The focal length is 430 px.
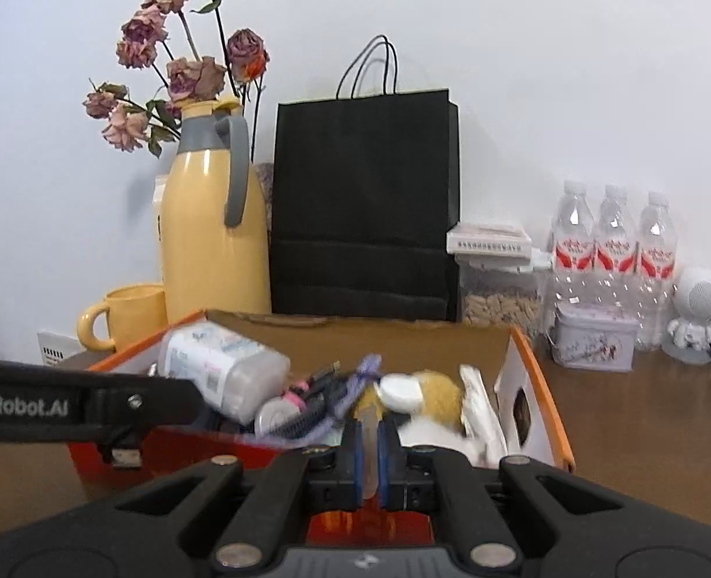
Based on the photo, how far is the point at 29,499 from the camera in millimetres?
223

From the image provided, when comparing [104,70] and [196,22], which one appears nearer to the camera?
[196,22]

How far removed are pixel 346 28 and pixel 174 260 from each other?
0.46m

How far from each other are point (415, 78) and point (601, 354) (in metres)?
0.47

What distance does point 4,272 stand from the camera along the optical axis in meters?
1.14

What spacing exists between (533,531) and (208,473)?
6.5 cm

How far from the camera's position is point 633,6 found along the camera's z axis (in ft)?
1.48

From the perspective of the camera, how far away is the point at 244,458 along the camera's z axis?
20.7cm

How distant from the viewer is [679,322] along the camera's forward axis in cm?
49.6

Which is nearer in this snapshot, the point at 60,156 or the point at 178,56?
the point at 178,56

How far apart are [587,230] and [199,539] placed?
598 mm

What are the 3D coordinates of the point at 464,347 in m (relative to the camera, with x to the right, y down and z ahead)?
(0.105, 0.056, 0.403)

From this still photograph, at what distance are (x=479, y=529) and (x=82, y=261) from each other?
45.32 inches

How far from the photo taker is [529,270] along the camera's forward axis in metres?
0.46

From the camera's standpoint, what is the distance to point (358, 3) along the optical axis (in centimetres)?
60.1

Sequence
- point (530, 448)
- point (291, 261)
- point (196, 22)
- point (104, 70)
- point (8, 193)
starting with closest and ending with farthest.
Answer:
point (530, 448) → point (291, 261) → point (196, 22) → point (104, 70) → point (8, 193)

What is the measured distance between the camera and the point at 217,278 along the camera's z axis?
49.0 cm

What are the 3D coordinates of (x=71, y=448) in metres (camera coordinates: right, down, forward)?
(-0.210, 0.111, 0.250)

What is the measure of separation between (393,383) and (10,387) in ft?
0.73

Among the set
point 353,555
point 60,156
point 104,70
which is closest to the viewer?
point 353,555

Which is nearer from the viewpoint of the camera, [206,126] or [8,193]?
[206,126]

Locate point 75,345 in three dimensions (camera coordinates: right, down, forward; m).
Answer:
(-0.785, 0.141, 1.021)

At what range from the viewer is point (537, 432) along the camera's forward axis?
9.53 inches
